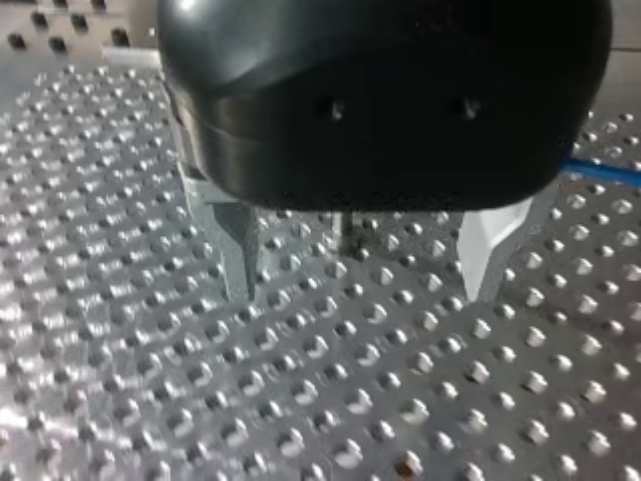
(1) For the surface at (289, 357) and the surface at (577, 203), whose distance to the camera is larger?
Solution: The surface at (577, 203)
(2) How far from the surface at (81, 87) is the surface at (591, 367) in inches?
Solution: Approximately 12 inches
(3) How far away from the viewer does the surface at (411, 215) sit in inches?
Solution: Approximately 11 inches
